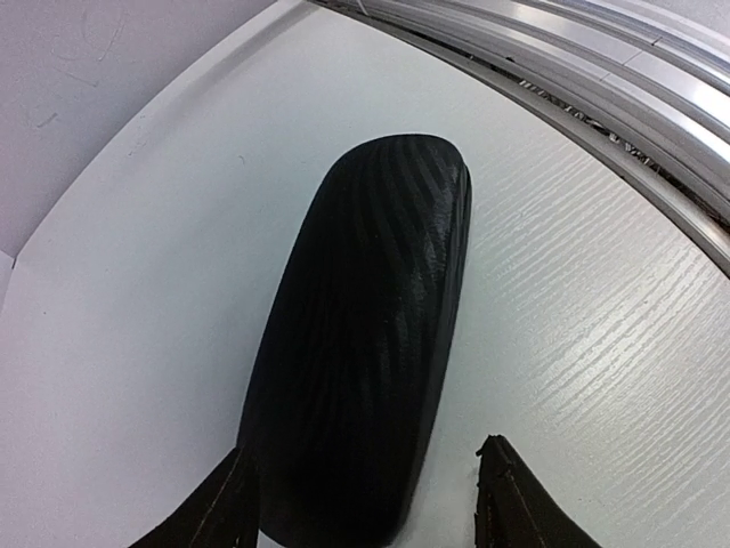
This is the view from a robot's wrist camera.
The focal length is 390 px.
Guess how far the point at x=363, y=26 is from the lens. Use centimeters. 29.8
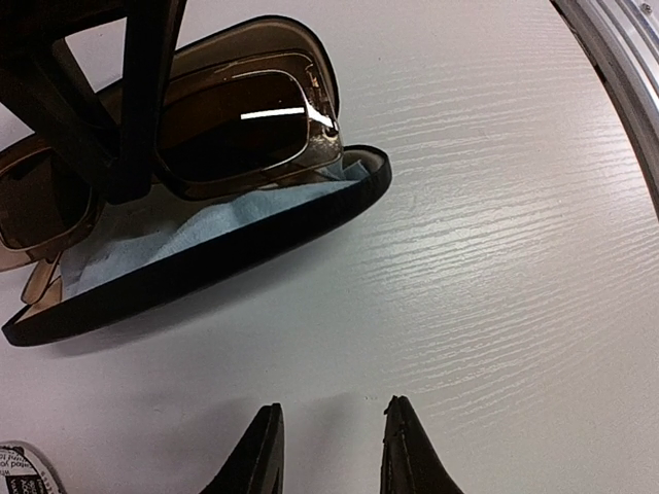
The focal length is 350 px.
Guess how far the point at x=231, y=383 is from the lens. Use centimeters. 13.4
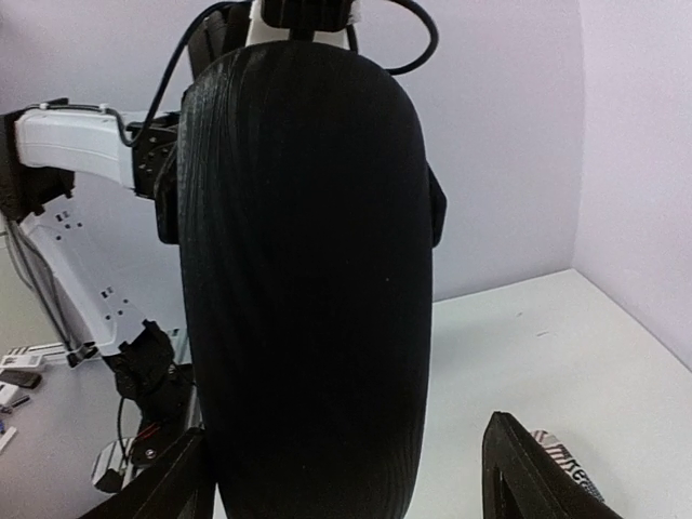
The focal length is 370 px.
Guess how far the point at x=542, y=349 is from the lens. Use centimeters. 50.7
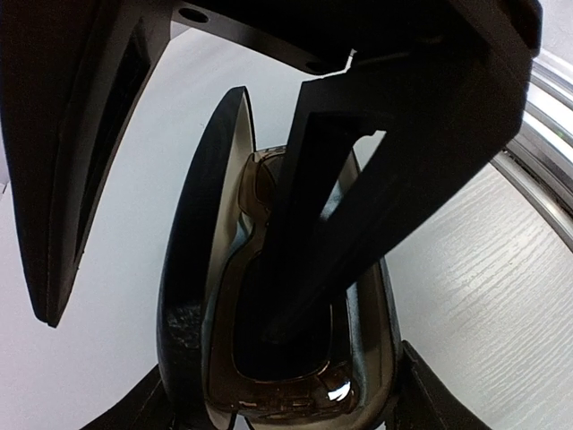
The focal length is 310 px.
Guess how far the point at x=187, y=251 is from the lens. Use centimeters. 6.3
